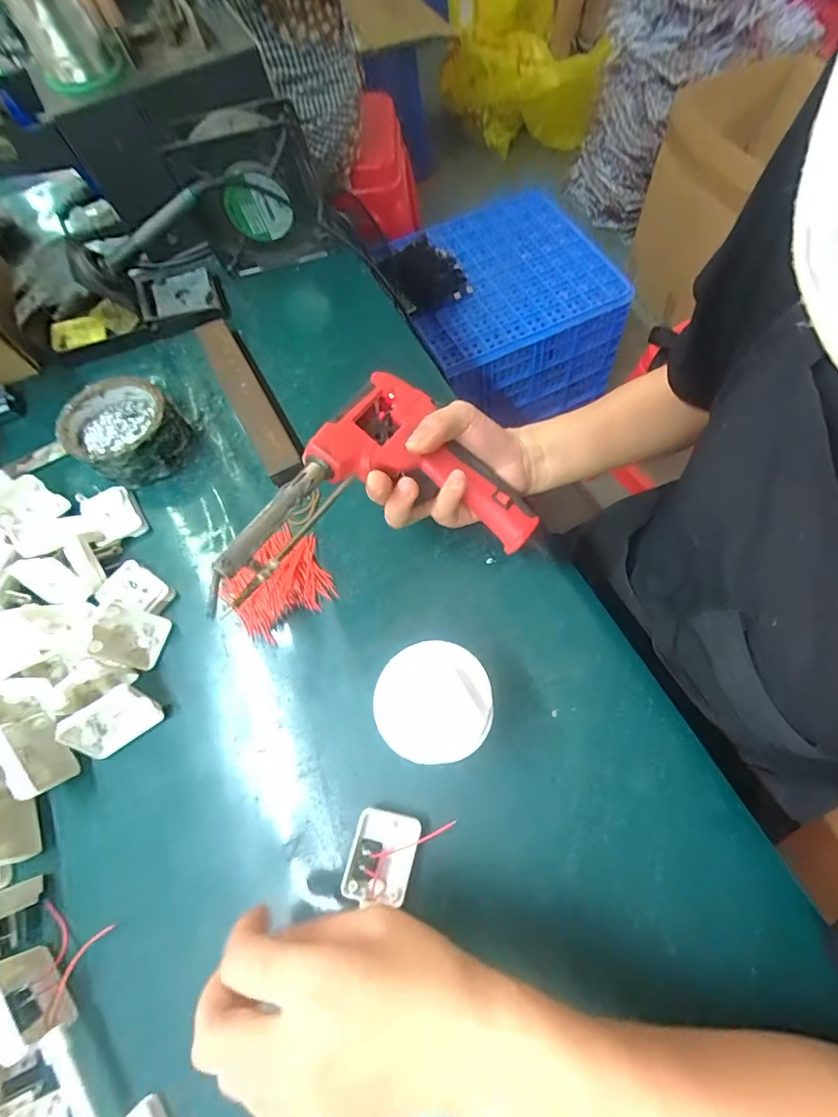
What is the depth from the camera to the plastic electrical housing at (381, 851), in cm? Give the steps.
Edge pixels: (392, 811), (365, 906)
Real span across the view: about 6.0 cm
Span in pixels = sqrt((392 - 365)^2 + (906 - 811)^2) = 99 px
Focal length: about 480 px
Depth = focal length * real span / span in pixels = 480 * 6.0 / 99 = 29.1 cm
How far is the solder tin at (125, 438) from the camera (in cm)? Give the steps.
Edge pixels: (74, 396), (182, 463)
Real span across the view: about 10.8 cm
Span in pixels = sqrt((182 - 74)^2 + (463 - 396)^2) = 127 px
Depth = focal length * real span / span in pixels = 480 * 10.8 / 127 = 40.8 cm
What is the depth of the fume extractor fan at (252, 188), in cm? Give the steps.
Edge pixels: (219, 109), (279, 266)
Real span across the view: about 16.0 cm
Span in pixels = sqrt((279 - 219)^2 + (266 - 109)^2) = 168 px
Depth = focal length * real span / span in pixels = 480 * 16.0 / 168 = 45.7 cm
